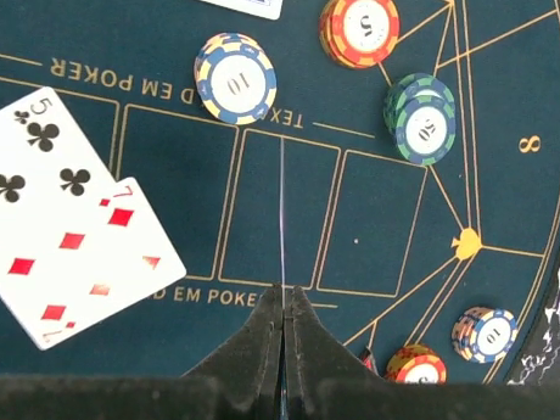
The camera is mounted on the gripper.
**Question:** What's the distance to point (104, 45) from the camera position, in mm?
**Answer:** 239 mm.

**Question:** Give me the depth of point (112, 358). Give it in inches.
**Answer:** 10.6 in.

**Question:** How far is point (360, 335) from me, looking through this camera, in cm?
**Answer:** 31.7 cm.

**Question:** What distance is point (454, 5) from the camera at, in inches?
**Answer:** 11.4 in.

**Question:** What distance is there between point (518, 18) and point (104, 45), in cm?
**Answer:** 24.8 cm.

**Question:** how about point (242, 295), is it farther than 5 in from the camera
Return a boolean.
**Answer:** True

